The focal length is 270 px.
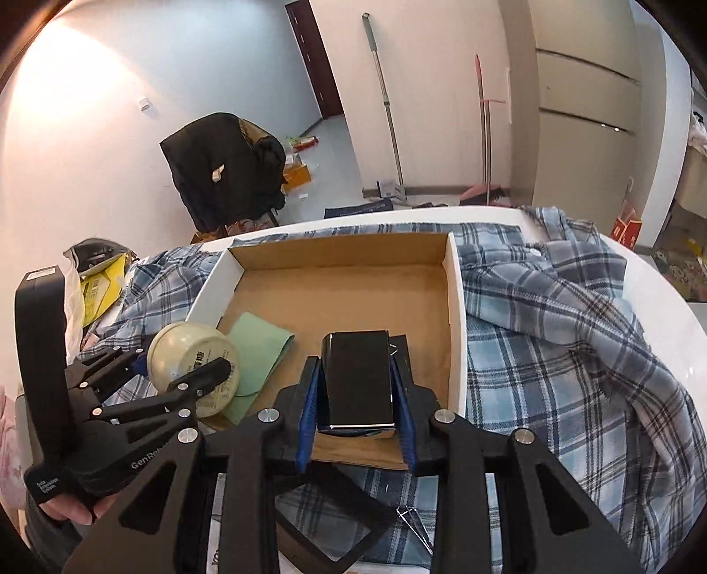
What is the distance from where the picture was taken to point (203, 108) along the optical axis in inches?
64.56

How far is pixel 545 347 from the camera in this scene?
17.7 centimetres

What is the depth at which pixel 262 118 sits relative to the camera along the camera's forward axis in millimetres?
2393

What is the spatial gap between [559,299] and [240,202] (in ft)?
4.719

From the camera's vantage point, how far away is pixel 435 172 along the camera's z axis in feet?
4.715

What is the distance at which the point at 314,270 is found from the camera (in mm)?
283

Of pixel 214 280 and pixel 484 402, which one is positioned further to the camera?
pixel 214 280

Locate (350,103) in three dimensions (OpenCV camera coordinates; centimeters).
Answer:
(-0.9, -106.8, 124.8)

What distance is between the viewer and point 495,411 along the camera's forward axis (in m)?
0.161

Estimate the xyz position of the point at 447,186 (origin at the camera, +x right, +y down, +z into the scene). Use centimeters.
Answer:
(57.9, -65.6, 149.0)

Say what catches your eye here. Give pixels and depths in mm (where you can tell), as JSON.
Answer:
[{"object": "white counter", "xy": [663, 292]}, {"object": "box", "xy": [458, 309], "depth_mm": 176}, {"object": "black rectangular case", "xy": [358, 380], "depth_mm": 103}, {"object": "jar", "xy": [192, 353], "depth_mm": 170}, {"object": "pouch", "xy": [259, 349], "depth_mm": 229}]

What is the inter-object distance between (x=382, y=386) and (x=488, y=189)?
4.733 ft

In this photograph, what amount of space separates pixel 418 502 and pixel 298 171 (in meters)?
2.268

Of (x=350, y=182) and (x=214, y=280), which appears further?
(x=350, y=182)

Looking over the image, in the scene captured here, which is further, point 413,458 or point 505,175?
point 505,175

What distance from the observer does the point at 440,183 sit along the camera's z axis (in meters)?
1.487

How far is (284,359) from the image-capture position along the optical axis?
0.226 metres

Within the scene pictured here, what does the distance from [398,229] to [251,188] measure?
4.014ft
